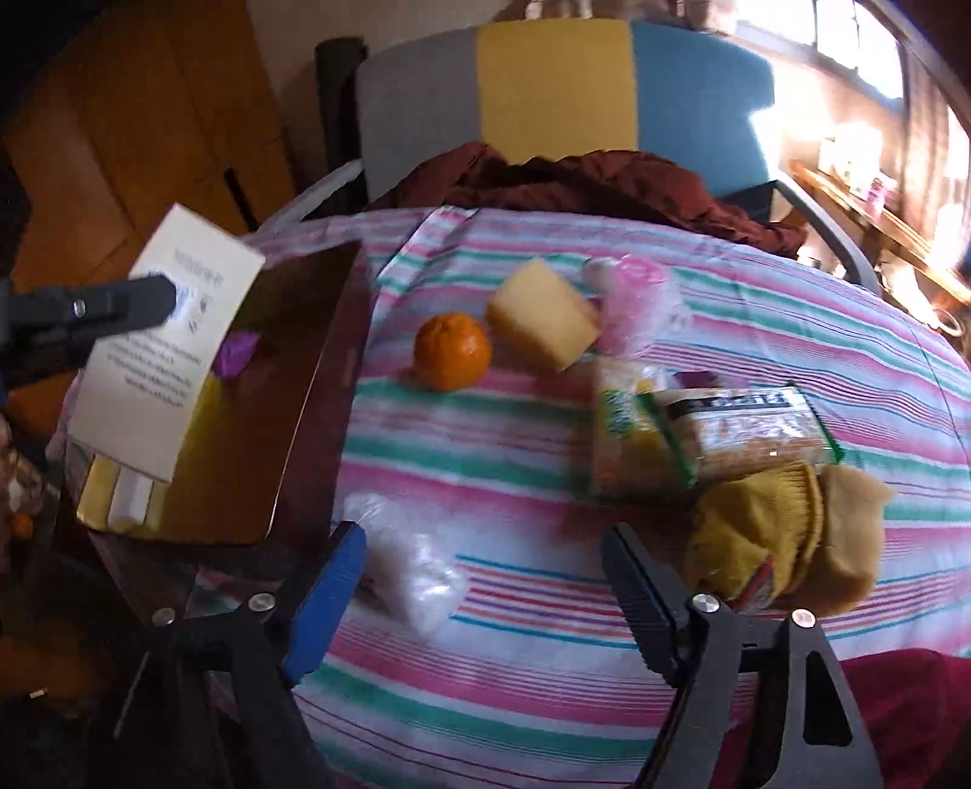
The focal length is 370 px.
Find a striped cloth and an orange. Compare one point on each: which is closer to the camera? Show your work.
Striped cloth: pixel (534, 689), depth ≈ 13.6 cm
Orange: pixel (453, 349), depth ≈ 21.3 cm
Comparison: 13.6 < 21.3
Closer: striped cloth
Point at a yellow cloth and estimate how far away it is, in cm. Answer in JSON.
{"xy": [763, 516], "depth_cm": 11.9}
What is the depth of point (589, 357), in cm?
22.9
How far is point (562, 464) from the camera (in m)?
0.205
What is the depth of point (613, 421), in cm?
19.4
